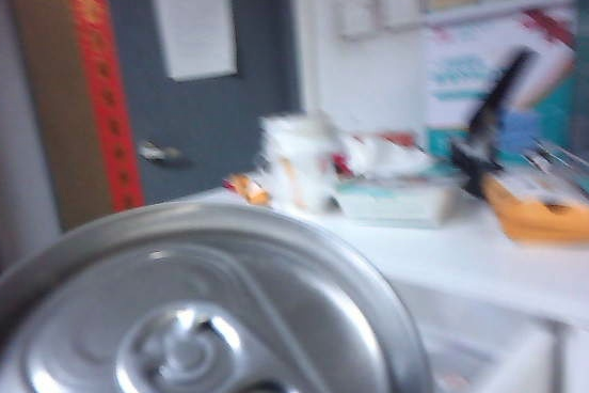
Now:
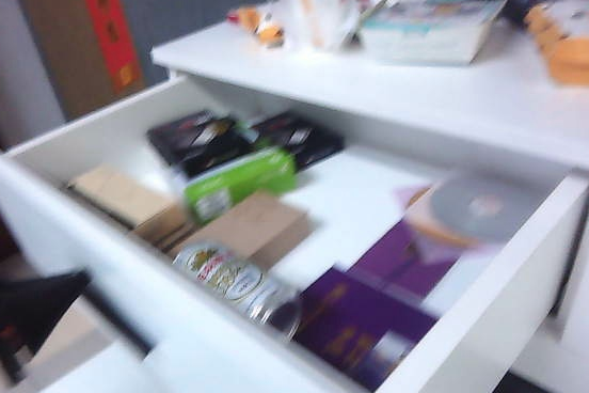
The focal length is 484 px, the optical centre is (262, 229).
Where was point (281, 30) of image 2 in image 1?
[270, 196]
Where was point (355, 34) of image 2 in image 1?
[333, 199]
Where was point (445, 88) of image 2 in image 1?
[415, 244]
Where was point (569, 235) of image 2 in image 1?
[548, 390]
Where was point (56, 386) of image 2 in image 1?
out of view
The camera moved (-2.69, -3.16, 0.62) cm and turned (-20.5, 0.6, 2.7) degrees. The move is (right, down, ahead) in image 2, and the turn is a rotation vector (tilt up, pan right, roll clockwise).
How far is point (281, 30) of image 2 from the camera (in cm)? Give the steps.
In image 1: (270, 196)
Lens distortion: small
Without the rotation = (270, 196) rotated by (20.5, -0.6, -2.7) degrees = (259, 9)
Shift in x = 259 - 281 = -22 px
Pixels from centre = 259 - 262 = -3 px
Depth = (focal length * move right - pixels from centre * move ahead) / shift = (484 * (-2.69) - (-3) * 0.62) / (-22) = (-1301.96 - (-1.86)) / (-22) = -1300.1 / (-22) = 59.1 cm
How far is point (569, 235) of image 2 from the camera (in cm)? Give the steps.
In image 1: (548, 390)
Lens distortion: small
Without the rotation = (548, 390) rotated by (20.5, -0.6, -2.7) degrees = (531, 198)
Shift in x = 531 - 569 = -38 px
Pixels from centre = 531 - 262 = 269 px
Depth = (focal length * move right - pixels from centre * move ahead) / shift = (484 * (-2.69) - 269 * 0.62) / (-38) = (-1301.96 - 166.78) / (-38) = -1468.74 / (-38) = 38.7 cm
